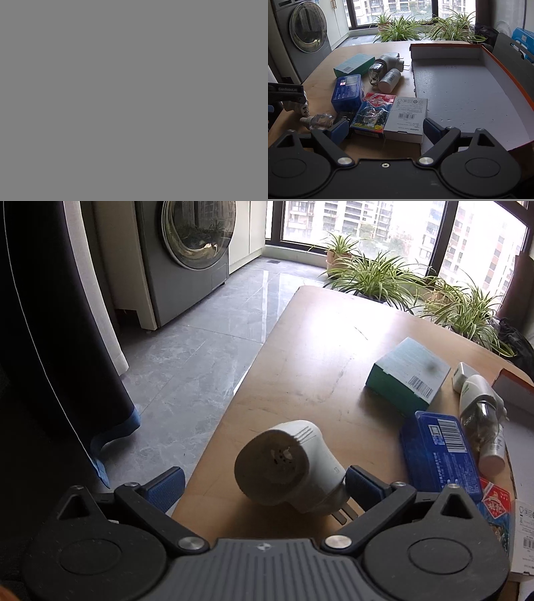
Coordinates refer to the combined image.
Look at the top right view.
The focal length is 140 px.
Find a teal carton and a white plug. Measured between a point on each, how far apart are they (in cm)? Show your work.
Teal carton: pixel (354, 64), depth ≈ 35.8 cm
White plug: pixel (382, 67), depth ≈ 30.5 cm
Difference in the image plane ≈ 7.6 cm
Depth difference = 35.8 - 30.5 = 5.3 cm
Total distance = √(difference in the image plane² + depth difference²) = √(7.6² + 5.3²) = 9.3 cm
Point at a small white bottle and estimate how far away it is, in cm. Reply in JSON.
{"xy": [390, 79], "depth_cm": 28.5}
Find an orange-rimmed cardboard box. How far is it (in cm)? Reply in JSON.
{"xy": [468, 91], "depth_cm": 26.5}
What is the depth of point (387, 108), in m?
0.24
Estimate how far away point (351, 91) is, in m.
0.27
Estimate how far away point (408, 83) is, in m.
0.32
